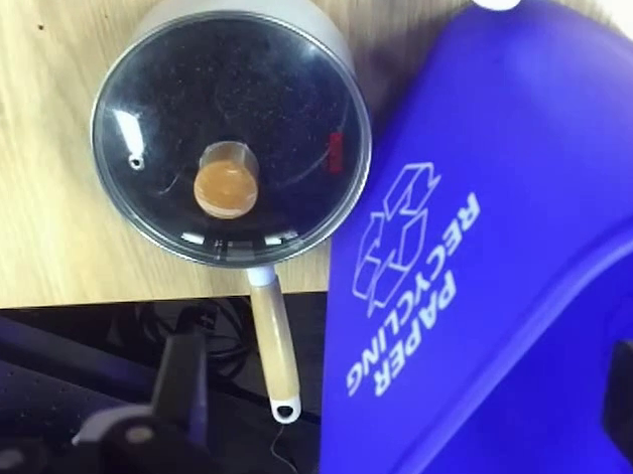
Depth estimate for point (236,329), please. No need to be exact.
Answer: That's 78 cm.
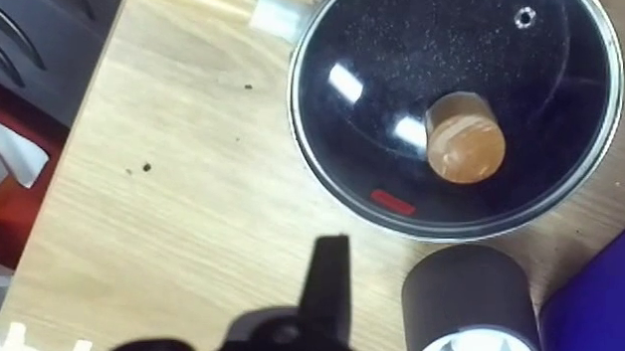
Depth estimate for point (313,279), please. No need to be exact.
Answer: That's 14 cm.
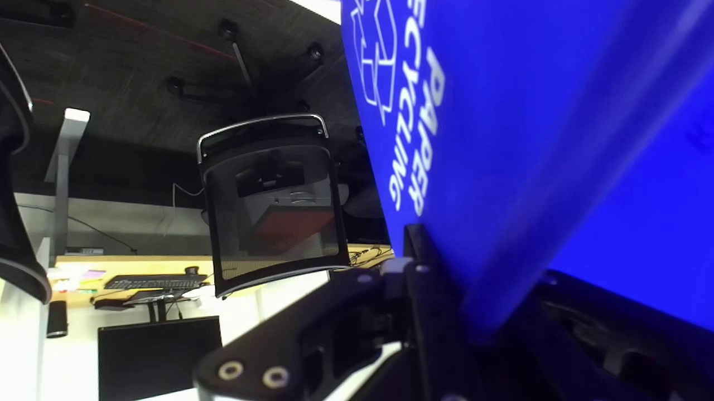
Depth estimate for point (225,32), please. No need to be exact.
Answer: That's 167 cm.
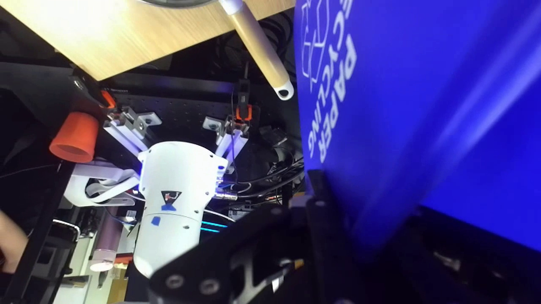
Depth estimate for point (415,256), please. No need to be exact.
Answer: That's 9 cm.
